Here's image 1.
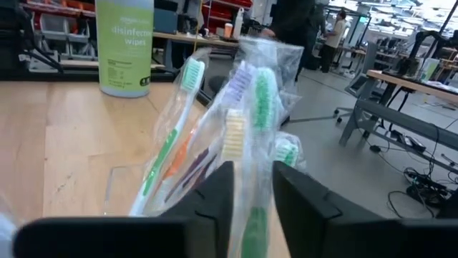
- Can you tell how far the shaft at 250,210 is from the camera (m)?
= 0.107
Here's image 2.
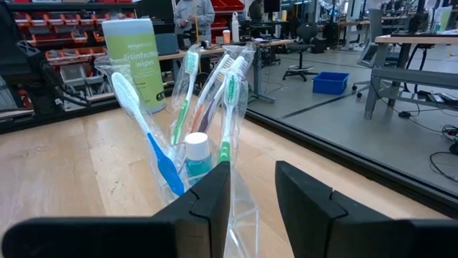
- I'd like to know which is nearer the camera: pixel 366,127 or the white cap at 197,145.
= white cap at 197,145
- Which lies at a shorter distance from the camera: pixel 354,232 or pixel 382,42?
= pixel 354,232
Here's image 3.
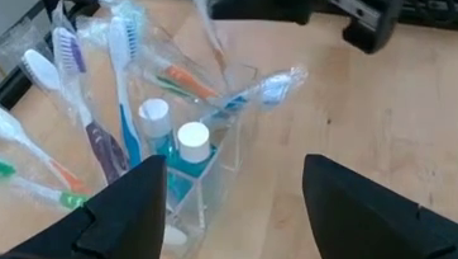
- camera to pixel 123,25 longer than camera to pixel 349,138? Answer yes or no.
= no
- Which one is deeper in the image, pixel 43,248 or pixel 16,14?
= pixel 16,14
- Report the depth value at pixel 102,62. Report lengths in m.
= 0.485
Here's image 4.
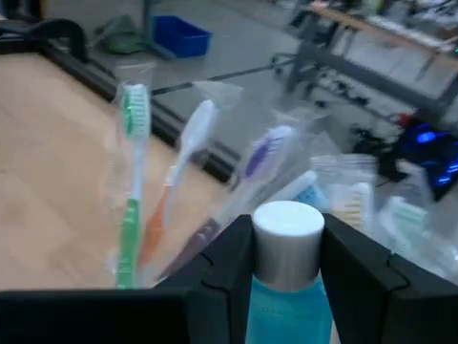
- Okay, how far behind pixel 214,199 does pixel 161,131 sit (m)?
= 0.057
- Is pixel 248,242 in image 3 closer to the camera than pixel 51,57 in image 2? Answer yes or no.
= yes
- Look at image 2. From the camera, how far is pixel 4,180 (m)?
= 0.346
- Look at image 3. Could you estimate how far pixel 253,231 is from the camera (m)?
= 0.345
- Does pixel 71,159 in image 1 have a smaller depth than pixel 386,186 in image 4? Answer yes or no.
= yes
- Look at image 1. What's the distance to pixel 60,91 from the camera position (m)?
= 0.470
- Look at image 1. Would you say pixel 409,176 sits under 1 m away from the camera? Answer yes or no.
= no
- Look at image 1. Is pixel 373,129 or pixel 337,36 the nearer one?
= pixel 373,129
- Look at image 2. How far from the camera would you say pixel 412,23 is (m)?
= 2.149
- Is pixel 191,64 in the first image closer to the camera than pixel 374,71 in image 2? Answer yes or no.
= yes
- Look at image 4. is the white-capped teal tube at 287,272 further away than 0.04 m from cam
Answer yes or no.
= yes
